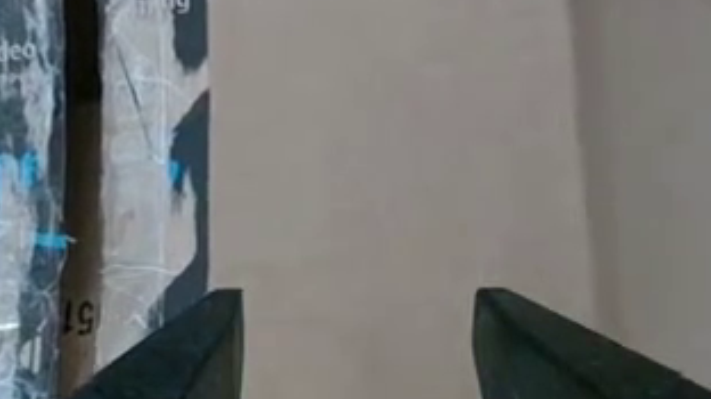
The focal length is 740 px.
Q1. If I'm looking through this camera, how far away is the spot at pixel 345,290?
A1. Roughly 18.6 cm.

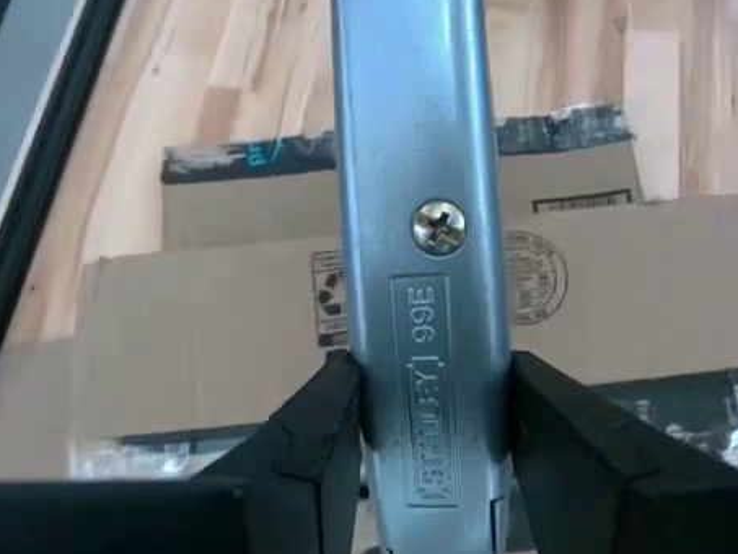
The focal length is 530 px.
Q2. If I'm looking through this camera, how far away is the spot at pixel 240,256?
A2. Roughly 29.2 cm.

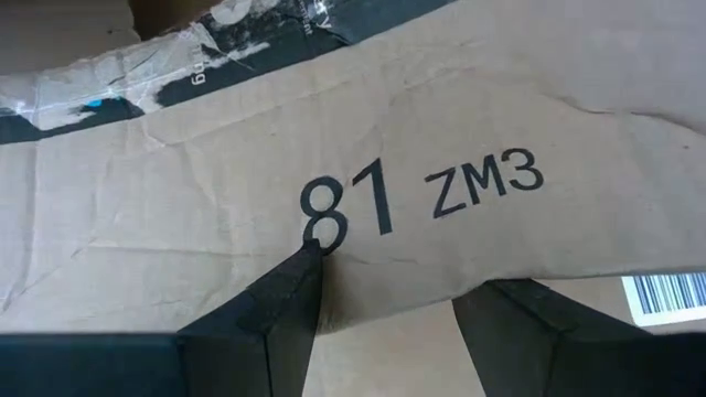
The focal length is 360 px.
Q3. If I'm looking through this camera, how far away is the spot at pixel 575,234?
A3. Roughly 8.2 cm.

